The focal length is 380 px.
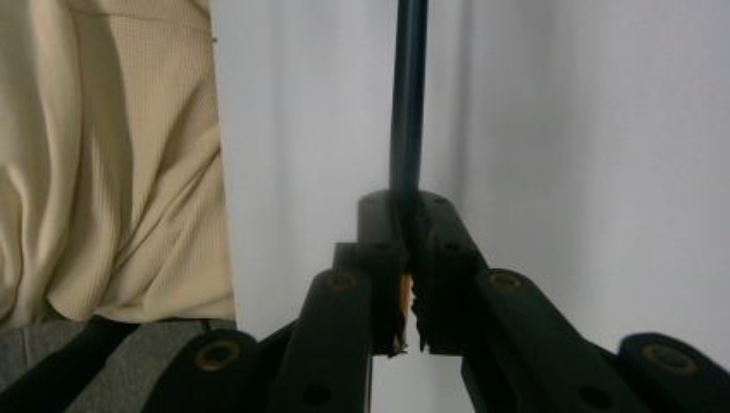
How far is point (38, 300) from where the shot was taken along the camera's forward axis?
0.253 m

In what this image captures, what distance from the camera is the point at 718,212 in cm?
21.9

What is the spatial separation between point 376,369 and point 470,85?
18.0 cm

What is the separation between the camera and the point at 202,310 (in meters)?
0.301

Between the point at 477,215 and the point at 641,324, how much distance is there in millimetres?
124

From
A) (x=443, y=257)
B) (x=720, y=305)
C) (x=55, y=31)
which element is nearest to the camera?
(x=443, y=257)

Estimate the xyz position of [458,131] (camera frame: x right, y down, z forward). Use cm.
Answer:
(5.4, -4.3, 21.4)

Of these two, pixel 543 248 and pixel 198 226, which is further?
pixel 198 226

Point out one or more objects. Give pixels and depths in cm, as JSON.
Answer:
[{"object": "pencil", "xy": [408, 104], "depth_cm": 9.3}]

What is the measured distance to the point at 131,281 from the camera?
277 millimetres

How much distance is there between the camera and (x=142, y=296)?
0.949 feet

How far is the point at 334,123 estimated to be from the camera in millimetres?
213

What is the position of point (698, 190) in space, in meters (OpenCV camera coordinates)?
(0.196, -0.009, 0.218)

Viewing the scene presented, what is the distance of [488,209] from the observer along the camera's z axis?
220mm

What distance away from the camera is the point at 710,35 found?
206mm

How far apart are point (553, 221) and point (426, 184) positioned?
7.9cm

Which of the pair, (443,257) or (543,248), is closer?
(443,257)

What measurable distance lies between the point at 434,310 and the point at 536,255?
0.562ft
